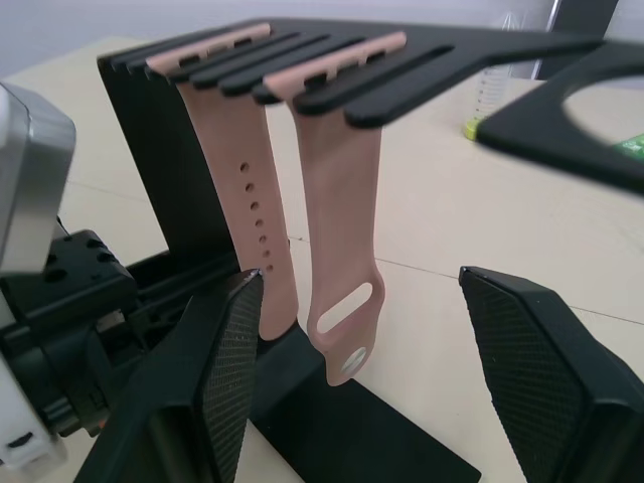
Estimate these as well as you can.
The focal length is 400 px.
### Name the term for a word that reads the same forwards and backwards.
A palindrome

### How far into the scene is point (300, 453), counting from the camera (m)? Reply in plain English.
About 0.192 metres.

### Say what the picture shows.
The picture shows a gripper's view of two pink watch-style straps hanging from a black slotted stand on a pale table.

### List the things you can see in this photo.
Two pink straps, a black slotted stand, black gripper fingers, part of a silver and black device, a clear container and a light tabletop are in view.

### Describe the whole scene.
Two pink straps, one with a row of small holes and the other with a wide slot, hang from a black slotted stand on a light-coloured table. Black gripper fingers reach in from the lower part of the view, with a silver and black device at the left. A clear container with a yellow-green base and something green are in the background.

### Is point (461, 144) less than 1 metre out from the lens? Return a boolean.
True

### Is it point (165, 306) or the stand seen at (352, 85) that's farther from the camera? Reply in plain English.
My answer is point (165, 306).

